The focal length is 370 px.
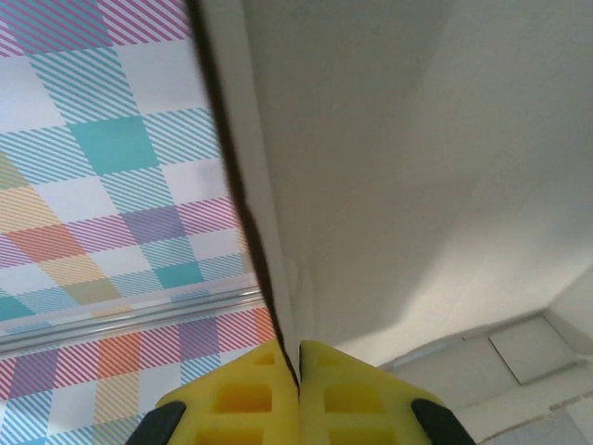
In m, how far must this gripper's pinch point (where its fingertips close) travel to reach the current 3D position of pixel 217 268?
0.70

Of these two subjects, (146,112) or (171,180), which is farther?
(171,180)

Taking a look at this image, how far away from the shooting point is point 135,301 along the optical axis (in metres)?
0.80

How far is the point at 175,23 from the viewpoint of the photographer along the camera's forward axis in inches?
14.91

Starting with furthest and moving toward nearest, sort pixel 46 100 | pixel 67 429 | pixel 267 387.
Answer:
pixel 67 429 → pixel 46 100 → pixel 267 387

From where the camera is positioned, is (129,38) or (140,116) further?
(140,116)

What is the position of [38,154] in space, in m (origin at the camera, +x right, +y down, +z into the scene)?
(-0.327, -0.089, 0.464)

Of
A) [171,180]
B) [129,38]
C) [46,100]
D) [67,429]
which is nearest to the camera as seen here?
[129,38]

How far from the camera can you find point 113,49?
1.266 feet

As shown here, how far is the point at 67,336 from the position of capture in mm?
809

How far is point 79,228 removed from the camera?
0.58 metres

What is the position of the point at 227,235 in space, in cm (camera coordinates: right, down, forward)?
(-12.3, 2.3, 69.1)

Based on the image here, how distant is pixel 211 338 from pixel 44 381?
1.171 feet

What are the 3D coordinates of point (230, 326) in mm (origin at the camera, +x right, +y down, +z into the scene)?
(-143, 238, 840)

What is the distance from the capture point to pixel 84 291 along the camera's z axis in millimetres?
730

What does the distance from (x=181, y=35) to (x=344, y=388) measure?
41.7cm

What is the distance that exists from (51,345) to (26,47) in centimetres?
68.4

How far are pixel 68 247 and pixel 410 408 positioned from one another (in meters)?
0.69

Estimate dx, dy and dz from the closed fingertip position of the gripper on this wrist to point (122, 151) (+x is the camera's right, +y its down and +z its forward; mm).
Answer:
(-231, -133, 398)

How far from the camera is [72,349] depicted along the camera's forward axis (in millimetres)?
803

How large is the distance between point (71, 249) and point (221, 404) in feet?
2.18

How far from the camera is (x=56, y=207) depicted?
0.54 m

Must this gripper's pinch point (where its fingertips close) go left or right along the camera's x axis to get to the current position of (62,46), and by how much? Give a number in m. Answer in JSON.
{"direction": "left", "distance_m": 0.239}

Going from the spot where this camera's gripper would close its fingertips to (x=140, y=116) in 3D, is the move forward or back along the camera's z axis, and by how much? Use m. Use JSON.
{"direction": "forward", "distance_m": 0.362}

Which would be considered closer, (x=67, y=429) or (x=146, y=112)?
(x=146, y=112)

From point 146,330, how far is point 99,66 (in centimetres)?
61.6

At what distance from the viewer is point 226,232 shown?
0.68 metres
